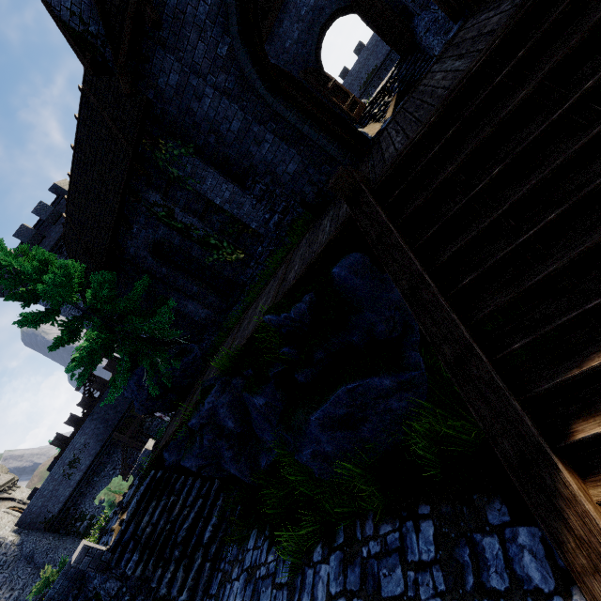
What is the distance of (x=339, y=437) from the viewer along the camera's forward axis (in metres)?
4.14

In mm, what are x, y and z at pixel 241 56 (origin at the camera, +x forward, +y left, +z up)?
(5695, 1112, 4619)

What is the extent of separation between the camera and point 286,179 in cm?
711

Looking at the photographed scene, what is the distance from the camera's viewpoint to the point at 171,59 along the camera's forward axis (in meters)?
6.07

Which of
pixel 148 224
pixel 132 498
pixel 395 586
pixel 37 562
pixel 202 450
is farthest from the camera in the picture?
pixel 37 562

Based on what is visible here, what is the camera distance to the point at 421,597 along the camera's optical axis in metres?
2.85

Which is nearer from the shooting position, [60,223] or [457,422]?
[457,422]

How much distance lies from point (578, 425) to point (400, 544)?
2.25 meters

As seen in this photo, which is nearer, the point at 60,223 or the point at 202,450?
the point at 202,450

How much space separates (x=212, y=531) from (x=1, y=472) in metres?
42.2

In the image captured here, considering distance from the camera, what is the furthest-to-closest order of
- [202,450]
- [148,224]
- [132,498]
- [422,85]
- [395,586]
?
[148,224] → [132,498] → [202,450] → [422,85] → [395,586]

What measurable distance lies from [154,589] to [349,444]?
779 cm

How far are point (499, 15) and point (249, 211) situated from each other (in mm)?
8253

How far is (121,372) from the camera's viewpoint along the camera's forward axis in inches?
413

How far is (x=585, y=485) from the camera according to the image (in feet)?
7.32

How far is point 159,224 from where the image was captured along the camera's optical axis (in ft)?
39.1

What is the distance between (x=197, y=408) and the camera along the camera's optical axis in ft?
20.6

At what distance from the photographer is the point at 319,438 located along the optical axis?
4.20m

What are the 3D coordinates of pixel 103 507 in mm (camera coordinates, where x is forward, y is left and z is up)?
(29438, 19272, -20284)

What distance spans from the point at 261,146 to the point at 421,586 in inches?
300

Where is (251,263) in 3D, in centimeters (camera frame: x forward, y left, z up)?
(1204, 198, 149)

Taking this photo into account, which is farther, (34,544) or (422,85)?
(34,544)

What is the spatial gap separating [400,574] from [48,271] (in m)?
12.4
